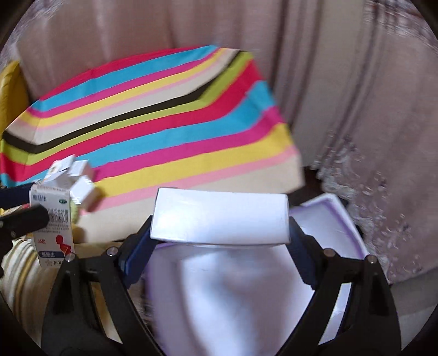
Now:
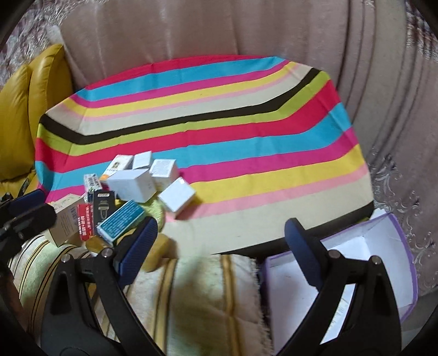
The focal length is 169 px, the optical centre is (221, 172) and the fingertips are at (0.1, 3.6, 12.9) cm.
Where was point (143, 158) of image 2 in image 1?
[67, 161]
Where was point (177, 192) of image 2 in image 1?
[81, 189]
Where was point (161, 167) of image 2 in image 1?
[77, 167]
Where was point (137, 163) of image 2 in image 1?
[64, 166]
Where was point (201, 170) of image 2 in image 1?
[114, 166]
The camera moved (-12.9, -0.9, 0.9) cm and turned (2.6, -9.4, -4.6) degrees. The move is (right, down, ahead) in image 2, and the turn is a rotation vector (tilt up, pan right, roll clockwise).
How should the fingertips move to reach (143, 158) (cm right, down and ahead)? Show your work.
Same point in image 1: (67, 161)
Lens distortion: too large to triangulate
Depth ≈ 27.4 cm
Right of the camera ≈ -13.7 cm
Down from the camera ≈ -2.4 cm
From the fingertips = (right, down, depth) - fingertips = (-13.7, -2.4, 27.4) - (0.1, 3.6, 12.9) = (-13.8, -6.0, 14.5) cm
Between the fingers? no
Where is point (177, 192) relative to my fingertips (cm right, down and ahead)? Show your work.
Same point in image 1: (81, 189)
Lens distortion: too large to triangulate
Depth ≈ 22.9 cm
Right of the camera ≈ -6.0 cm
Down from the camera ≈ 2.9 cm
From the fingertips = (right, down, depth) - fingertips = (-6.0, 2.9, 22.9) - (0.1, 3.6, 12.9) = (-6.1, -0.7, 10.0) cm
Between the fingers? no
